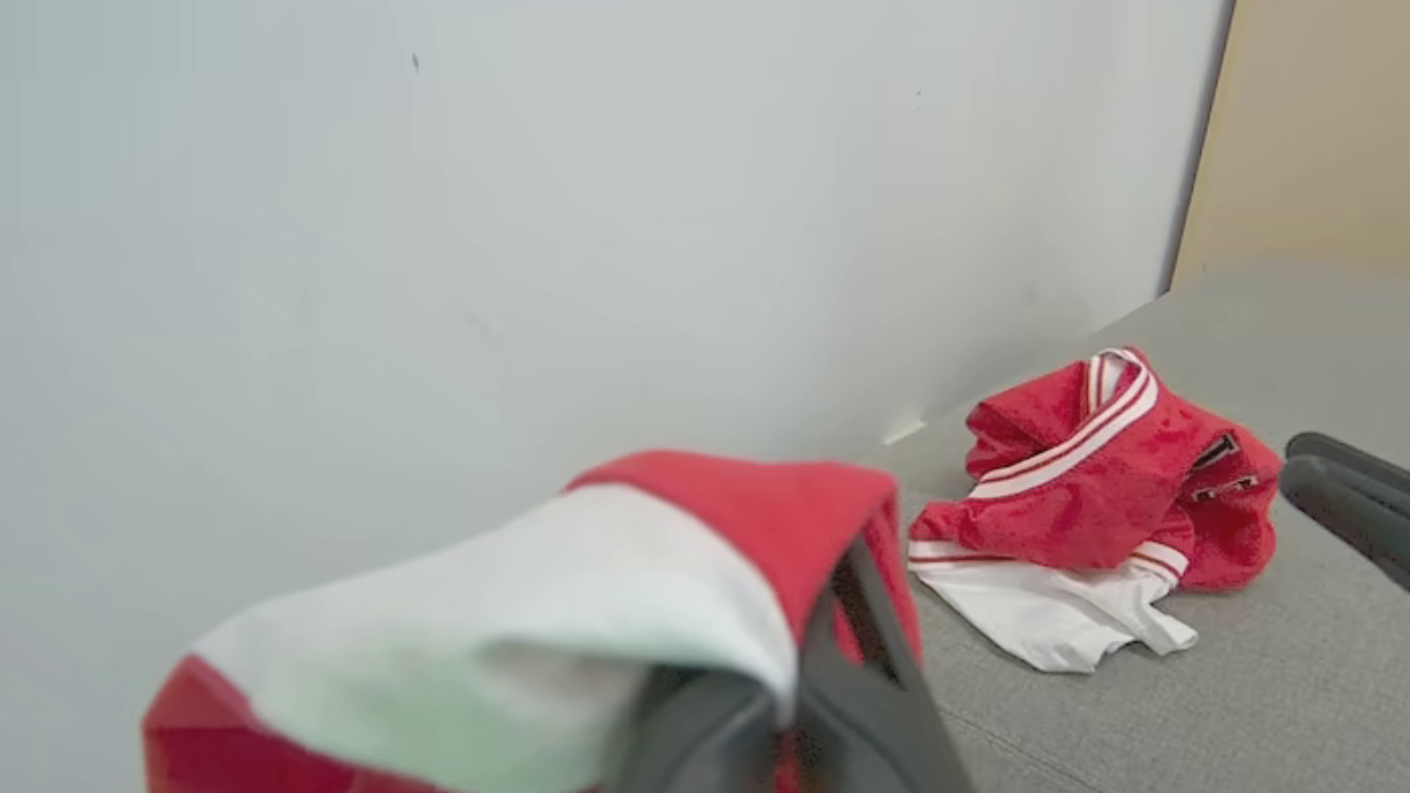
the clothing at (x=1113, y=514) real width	6.5in
